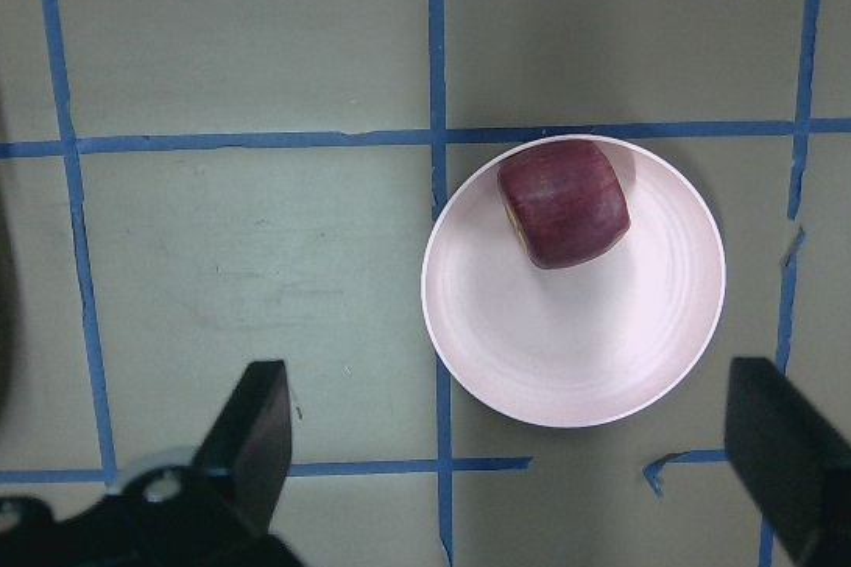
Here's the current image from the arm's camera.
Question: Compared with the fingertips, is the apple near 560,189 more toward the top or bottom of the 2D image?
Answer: Top

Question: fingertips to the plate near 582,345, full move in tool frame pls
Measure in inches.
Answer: Right 2.7 inches, down 5.1 inches, forward 12.9 inches

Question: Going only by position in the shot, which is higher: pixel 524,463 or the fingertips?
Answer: The fingertips

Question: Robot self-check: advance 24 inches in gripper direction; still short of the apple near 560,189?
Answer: No

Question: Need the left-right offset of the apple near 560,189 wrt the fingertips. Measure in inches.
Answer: Right 1.7 inches

